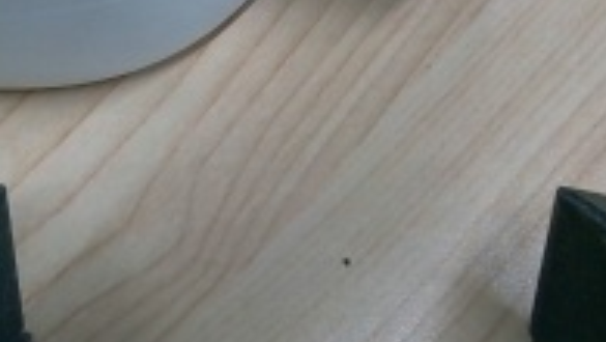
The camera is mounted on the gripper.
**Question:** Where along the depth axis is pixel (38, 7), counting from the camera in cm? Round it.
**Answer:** 10 cm

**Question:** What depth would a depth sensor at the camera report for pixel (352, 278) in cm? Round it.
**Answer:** 11 cm

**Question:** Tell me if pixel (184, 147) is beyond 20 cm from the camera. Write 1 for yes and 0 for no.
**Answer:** 0

